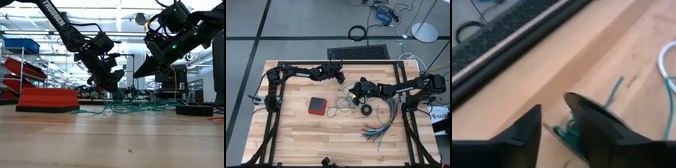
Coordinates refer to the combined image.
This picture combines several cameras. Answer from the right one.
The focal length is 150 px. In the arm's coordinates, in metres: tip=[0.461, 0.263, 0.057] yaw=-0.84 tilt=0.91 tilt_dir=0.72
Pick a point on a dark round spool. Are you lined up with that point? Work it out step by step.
Dark round spool: pixel (574, 100)
Where the gripper would land if lowered vertically: (554, 132)
Error right in the picture ≈ 0.011 m
Error up in the picture ≈ 0.006 m
Picture right, in the arm's axes = (cos(yaw), sin(yaw)) = (cos(-0.84), sin(-0.84)) = (0.667, -0.745)
Picture up, in the arm's axes = (-sin(yaw), cos(yaw)) = (0.745, 0.667)
Move = error right × picture right + error up × picture up = 0.011 × (0.667, -0.745) + 0.006 × (0.745, 0.667) = (0.012, -0.004) m
Target = tip + move = (0.461, 0.263) + (0.012, -0.004) = (0.473, 0.259) m
Length of the move = √(0.012² + (-0.004)²) = 0.013 m
Lined up (within 0.02 m)? 0.013 < 0.02, so yes
